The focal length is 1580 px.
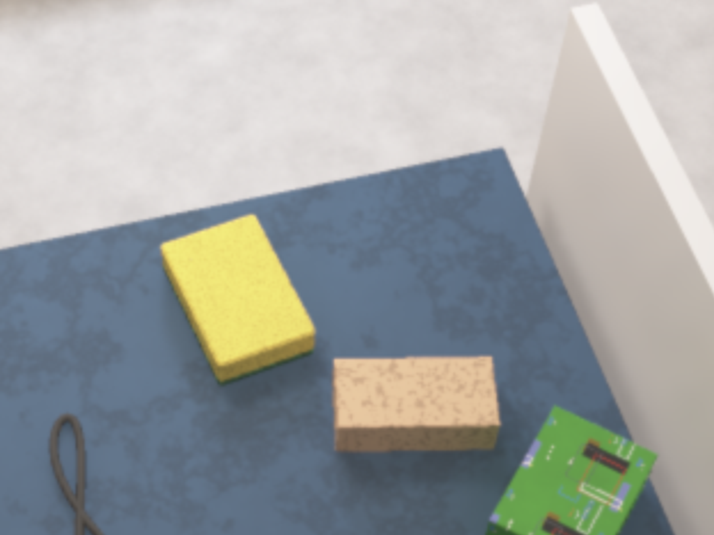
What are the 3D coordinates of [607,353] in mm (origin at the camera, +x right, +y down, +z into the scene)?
(188, 65, 1205)

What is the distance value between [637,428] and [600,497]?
17.8 centimetres

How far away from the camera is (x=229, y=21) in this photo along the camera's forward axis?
91.53 inches

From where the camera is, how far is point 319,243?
1.170 metres

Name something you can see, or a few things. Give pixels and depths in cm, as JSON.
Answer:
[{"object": "sponge", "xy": [236, 300], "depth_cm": 110.1}, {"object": "box", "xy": [415, 403], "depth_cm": 105.4}]

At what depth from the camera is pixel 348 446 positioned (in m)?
1.062

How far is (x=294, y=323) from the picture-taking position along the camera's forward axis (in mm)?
1093

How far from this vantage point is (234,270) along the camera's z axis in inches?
43.94

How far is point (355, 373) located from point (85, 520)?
0.674 feet

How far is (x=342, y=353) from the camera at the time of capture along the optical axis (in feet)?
3.657

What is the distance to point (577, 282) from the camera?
1.238m

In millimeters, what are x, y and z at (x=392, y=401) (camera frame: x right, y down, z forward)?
(24, 89, 1054)

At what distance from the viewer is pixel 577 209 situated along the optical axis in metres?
1.208
